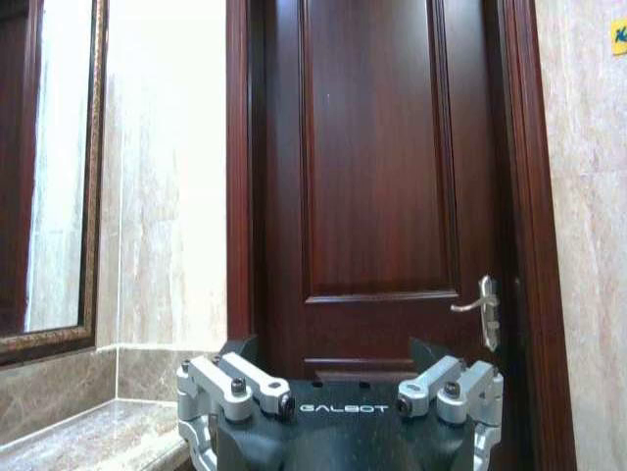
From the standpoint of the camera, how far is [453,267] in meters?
0.888

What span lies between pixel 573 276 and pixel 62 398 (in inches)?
50.34

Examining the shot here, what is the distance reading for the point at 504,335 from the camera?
837mm

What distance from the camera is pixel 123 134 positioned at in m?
1.075

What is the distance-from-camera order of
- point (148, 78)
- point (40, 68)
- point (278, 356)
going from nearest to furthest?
point (278, 356) < point (148, 78) < point (40, 68)

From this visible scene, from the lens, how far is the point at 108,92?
1035 millimetres

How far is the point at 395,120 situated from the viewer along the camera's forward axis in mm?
967

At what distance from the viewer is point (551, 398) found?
2.307 ft

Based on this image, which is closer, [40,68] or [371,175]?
[371,175]

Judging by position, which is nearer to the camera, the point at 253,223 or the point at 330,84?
the point at 253,223

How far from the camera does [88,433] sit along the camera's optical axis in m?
0.739

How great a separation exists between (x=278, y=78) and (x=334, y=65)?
0.190m

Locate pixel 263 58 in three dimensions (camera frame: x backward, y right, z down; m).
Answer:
(-1.057, -0.186, -0.449)

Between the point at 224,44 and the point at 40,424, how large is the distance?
3.022ft

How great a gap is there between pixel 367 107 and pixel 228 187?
1.526 feet

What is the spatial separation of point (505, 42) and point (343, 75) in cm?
45.2

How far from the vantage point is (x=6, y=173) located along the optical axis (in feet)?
4.222

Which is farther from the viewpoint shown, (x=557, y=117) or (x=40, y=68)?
(x=40, y=68)

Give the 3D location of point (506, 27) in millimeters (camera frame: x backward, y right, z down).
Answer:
(-826, 490, -412)

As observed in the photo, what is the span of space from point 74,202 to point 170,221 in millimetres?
384

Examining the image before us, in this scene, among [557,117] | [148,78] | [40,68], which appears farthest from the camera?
[40,68]

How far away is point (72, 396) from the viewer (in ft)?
2.730

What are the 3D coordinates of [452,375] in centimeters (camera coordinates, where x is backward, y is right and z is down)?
(-13.9, 5.9, 4.5)
